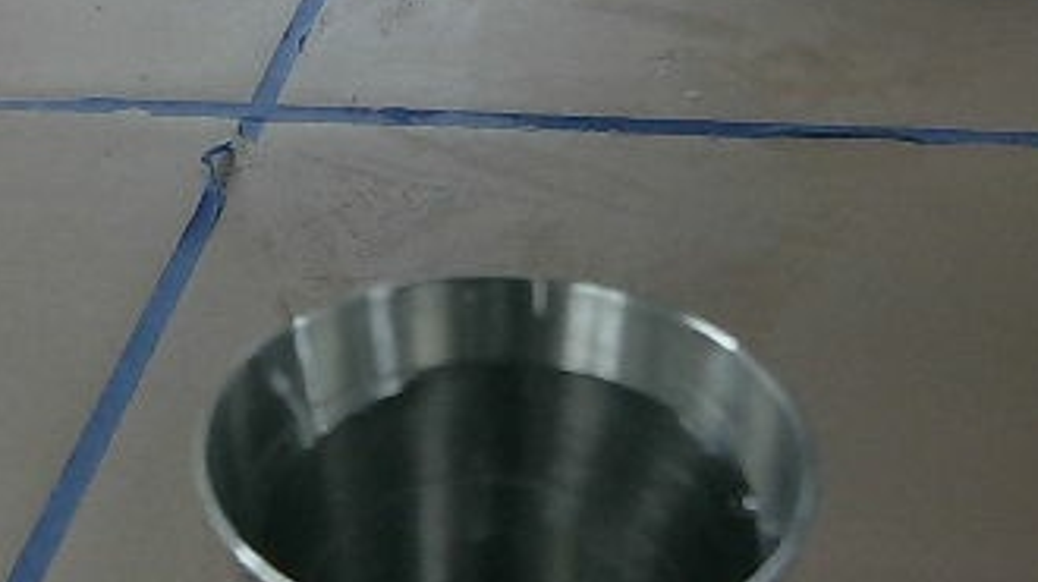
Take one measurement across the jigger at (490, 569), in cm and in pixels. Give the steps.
Actual span ~ 4.8 cm
Edges: (240, 569), (787, 569)
Span in pixels = 787 - 240 = 547 px
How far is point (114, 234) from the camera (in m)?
0.54
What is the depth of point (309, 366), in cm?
15.6
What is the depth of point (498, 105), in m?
0.58
